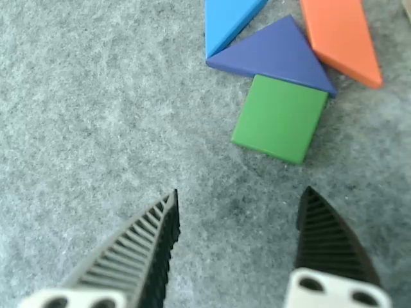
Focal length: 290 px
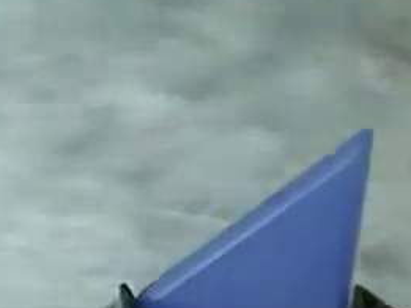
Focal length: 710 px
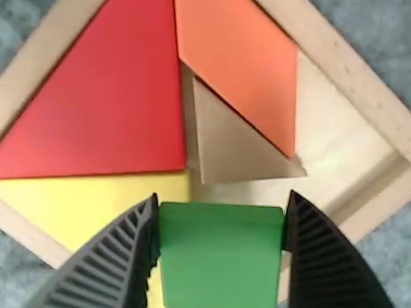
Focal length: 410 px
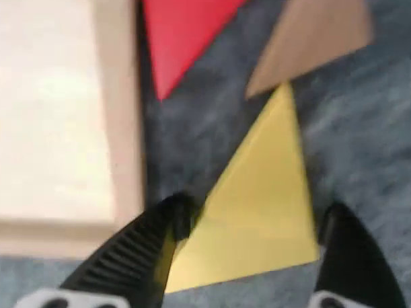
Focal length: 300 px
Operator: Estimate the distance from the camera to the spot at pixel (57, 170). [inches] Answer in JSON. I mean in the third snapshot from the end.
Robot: {"estimate_in": 6.9}
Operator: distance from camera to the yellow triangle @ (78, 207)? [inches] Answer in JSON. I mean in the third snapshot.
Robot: {"estimate_in": 5.0}
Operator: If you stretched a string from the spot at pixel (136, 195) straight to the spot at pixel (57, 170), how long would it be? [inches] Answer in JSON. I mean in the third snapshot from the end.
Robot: {"estimate_in": 0.8}
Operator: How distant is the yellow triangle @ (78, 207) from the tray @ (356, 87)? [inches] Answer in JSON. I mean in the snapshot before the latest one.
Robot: {"estimate_in": 3.5}
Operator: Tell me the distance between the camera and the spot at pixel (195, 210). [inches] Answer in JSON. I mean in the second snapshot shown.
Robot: {"estimate_in": 7.0}
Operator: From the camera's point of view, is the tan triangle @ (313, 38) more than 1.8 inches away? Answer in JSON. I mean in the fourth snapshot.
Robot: {"estimate": true}
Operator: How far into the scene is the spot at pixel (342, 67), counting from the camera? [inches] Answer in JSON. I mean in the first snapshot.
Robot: {"estimate_in": 4.8}
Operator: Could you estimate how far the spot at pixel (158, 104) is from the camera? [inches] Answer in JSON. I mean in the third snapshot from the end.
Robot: {"estimate_in": 6.7}
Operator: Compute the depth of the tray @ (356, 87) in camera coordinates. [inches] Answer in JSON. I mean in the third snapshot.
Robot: {"estimate_in": 4.4}
